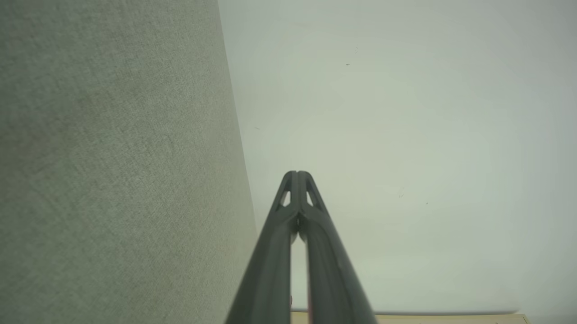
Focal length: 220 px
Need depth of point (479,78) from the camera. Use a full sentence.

Seen from the camera, point (479,78) lies at a depth of 466 millimeters.

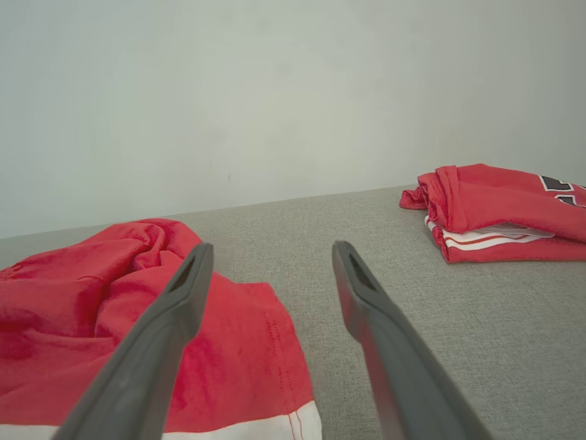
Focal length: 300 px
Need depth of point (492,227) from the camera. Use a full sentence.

Seen from the camera, point (492,227) lies at a depth of 304 millimeters.

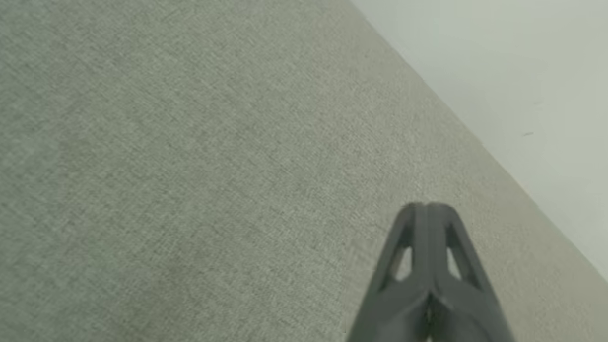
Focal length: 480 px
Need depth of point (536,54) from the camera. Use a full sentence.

Seen from the camera, point (536,54) lies at a depth of 568 millimeters.

